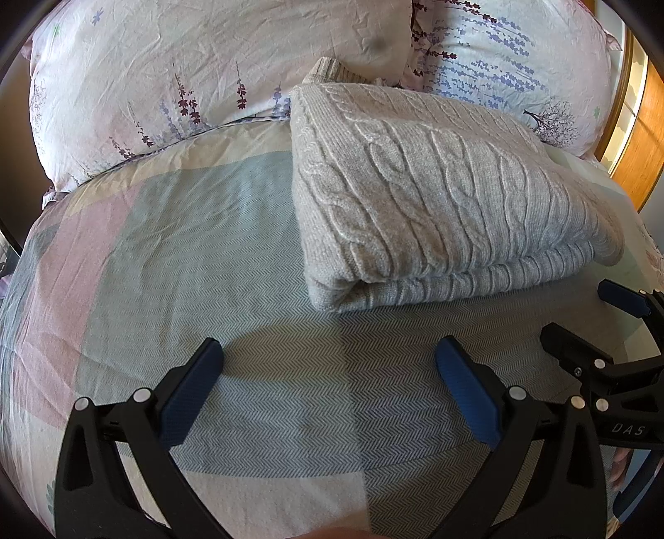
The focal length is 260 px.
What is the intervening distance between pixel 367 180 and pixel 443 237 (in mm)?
39

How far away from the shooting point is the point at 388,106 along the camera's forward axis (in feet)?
0.433

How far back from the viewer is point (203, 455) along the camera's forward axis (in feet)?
0.285

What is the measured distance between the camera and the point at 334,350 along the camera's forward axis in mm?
118

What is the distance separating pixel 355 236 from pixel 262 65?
245mm

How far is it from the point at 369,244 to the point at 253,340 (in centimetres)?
7.5

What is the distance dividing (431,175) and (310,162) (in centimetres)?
5.1

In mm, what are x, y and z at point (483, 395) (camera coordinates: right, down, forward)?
(51, 41, 68)

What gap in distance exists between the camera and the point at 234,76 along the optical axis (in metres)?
0.199

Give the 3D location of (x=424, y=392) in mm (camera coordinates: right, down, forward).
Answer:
(44, 55, 104)

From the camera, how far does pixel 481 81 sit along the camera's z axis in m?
0.217

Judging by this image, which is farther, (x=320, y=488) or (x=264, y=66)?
(x=264, y=66)

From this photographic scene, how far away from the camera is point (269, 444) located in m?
0.093

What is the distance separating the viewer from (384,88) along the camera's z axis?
148 millimetres

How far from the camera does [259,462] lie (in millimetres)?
87

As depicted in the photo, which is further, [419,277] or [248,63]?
[248,63]

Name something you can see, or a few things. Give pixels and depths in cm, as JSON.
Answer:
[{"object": "bed", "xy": [124, 257], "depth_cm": 15.5}]

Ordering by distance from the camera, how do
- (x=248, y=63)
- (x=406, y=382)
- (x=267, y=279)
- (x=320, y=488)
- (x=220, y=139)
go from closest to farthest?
(x=320, y=488)
(x=406, y=382)
(x=267, y=279)
(x=248, y=63)
(x=220, y=139)
